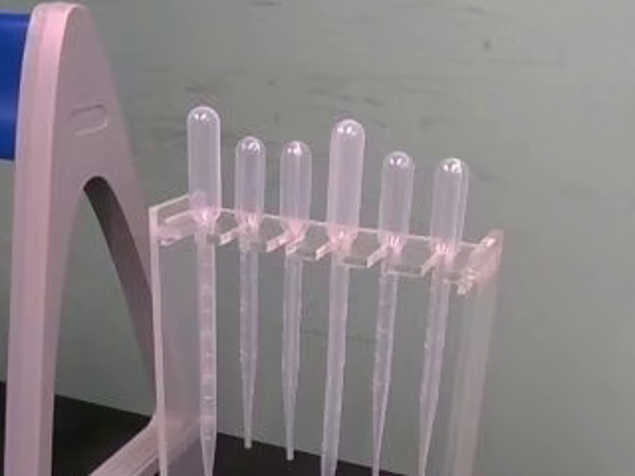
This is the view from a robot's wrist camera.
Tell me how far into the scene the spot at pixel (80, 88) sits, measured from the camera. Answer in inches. 14.6 in
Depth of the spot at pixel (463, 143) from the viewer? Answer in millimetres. 682 mm
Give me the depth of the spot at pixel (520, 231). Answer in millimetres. 682 mm
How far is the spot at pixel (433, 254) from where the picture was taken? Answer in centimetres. 32.2 cm
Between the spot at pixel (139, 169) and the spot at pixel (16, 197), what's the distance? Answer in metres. 0.468 m
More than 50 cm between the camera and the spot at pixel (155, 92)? Yes
